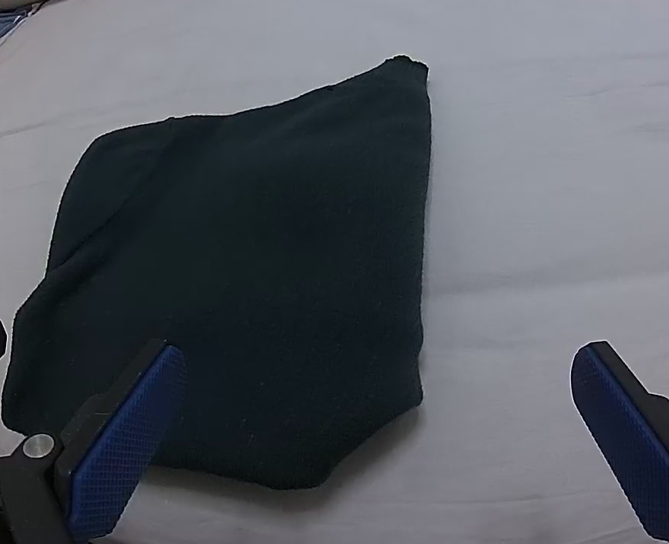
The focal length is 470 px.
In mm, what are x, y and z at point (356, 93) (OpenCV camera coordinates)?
(15, -128, 324)

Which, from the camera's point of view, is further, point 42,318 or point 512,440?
point 42,318

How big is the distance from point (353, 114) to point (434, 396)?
0.197 metres

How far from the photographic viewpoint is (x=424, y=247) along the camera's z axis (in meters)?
0.253

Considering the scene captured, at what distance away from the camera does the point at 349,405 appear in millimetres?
207

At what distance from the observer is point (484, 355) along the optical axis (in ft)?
0.704

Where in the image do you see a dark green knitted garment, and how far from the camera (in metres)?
(255, 272), 0.257 metres

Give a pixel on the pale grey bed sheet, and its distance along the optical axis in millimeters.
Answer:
(657, 180), 243 millimeters

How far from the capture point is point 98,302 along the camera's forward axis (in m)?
0.269

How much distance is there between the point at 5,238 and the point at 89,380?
0.182 meters

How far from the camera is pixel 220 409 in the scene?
0.218m

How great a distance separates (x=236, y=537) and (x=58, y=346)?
160mm

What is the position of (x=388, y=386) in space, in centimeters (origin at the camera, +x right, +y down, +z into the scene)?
(2.4, 5.2, 20.8)

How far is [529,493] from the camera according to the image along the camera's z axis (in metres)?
0.177

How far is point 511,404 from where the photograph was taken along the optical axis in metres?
0.200

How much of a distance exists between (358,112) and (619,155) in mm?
180

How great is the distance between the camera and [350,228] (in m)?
0.259

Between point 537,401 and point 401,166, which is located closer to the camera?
point 537,401
